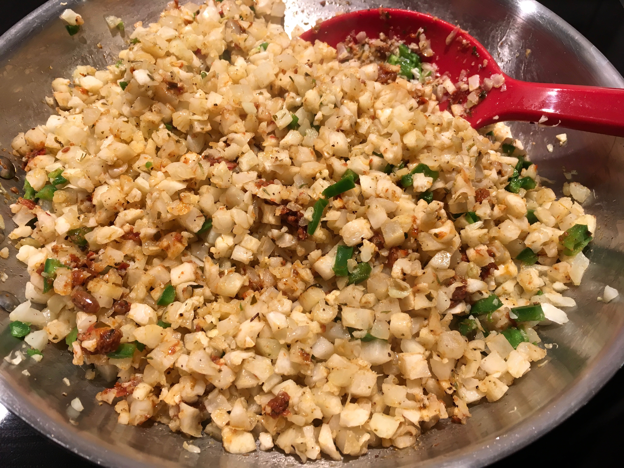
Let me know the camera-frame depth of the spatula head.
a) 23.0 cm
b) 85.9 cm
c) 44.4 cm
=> a
